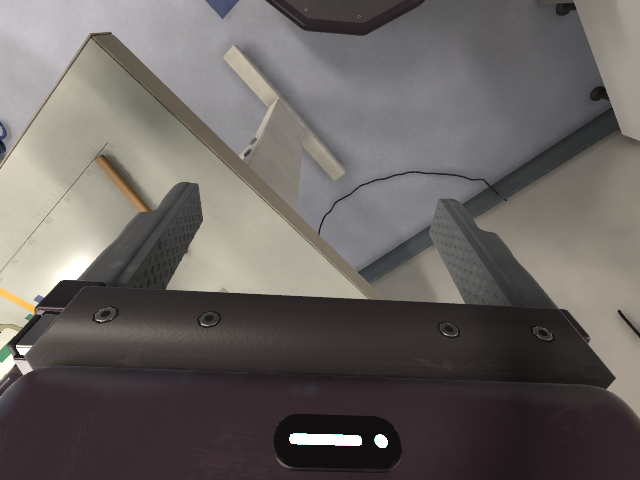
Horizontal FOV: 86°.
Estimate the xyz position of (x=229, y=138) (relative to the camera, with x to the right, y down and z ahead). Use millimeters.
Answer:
(-304, -341, 1144)

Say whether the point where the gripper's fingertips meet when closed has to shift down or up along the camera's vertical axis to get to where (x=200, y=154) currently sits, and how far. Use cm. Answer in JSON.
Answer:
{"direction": "up", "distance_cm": 8.5}

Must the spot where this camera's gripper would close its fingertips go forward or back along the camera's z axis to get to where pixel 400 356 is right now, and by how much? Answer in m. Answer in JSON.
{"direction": "back", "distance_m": 0.097}

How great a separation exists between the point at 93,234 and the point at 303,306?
48.2cm

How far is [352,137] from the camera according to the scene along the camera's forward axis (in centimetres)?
114.7

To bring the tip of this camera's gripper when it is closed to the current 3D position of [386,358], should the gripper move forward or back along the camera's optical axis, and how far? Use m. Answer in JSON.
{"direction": "back", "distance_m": 0.098}

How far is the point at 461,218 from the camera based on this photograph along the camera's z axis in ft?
0.471

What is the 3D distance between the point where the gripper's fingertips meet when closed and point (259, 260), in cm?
33.1

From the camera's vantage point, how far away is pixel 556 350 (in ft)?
0.230

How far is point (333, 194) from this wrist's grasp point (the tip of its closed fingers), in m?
1.110

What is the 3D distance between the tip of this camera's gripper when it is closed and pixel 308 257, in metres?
0.318

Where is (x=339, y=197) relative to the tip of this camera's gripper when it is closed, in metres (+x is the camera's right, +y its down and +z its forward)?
(0.073, -0.143, 1.105)

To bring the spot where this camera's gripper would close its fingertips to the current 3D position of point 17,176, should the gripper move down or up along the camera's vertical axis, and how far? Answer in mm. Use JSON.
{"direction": "up", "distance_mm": 61}

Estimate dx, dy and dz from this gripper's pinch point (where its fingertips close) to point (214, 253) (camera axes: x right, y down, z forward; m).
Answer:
(-0.146, 0.033, 0.310)

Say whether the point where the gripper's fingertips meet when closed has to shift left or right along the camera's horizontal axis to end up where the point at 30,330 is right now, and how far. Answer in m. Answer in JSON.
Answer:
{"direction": "left", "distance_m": 0.065}

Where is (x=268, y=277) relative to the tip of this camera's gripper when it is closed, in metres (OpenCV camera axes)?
(-0.075, 0.069, 0.334)

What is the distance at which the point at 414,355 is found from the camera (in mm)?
66

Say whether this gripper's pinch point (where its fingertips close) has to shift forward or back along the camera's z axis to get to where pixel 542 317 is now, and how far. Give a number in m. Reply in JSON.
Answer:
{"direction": "back", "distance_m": 0.085}

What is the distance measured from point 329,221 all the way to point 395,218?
0.839ft

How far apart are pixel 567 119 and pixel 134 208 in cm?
130.7
